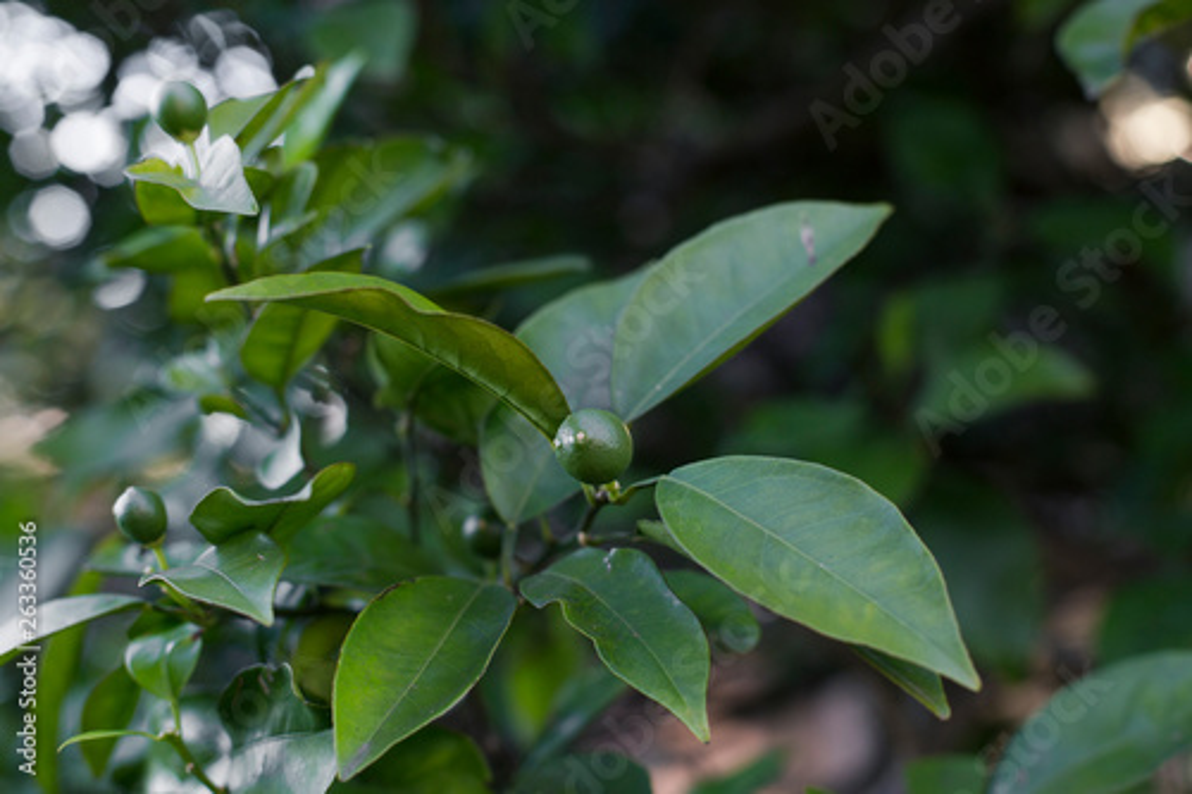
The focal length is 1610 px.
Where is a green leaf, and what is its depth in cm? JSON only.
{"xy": [427, 335], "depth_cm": 31.2}
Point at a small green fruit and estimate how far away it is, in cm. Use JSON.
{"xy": [594, 447], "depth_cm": 31.1}
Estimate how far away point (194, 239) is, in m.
0.39
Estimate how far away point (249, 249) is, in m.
0.38
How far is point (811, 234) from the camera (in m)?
0.37
